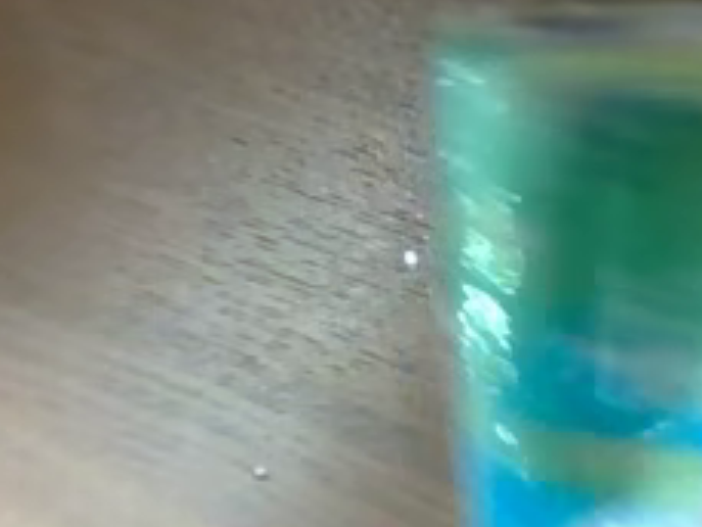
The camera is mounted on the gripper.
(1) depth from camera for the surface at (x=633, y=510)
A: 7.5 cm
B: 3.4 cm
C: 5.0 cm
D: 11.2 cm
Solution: D
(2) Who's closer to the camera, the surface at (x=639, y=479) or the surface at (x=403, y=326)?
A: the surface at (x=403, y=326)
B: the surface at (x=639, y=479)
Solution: B
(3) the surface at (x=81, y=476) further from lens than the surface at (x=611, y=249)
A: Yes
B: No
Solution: A
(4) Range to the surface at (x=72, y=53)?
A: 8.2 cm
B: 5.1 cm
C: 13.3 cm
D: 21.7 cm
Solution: D
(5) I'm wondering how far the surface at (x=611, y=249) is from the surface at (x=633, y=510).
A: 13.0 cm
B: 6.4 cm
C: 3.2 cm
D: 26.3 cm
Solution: C
